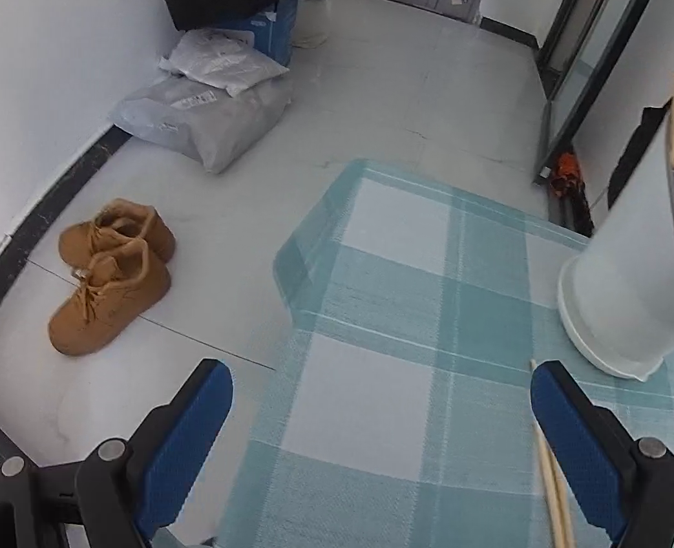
depth from camera for pixel (260,395)
Answer in millimetres.
634 mm.
Who is nearer to the camera, pixel (331,130) or pixel (662,198)?
Pixel (662,198).
When you look at this picture and think about how far things are from the camera, which would you say is nearer, pixel (558,510) or pixel (241,326)?
Pixel (558,510).
I need to know if pixel (536,22) is closer than 4000 mm to the camera. Answer yes or no.
Yes.
Distance from camera to pixel (83,71): does it exceed 500 mm? Answer yes or no.
Yes.
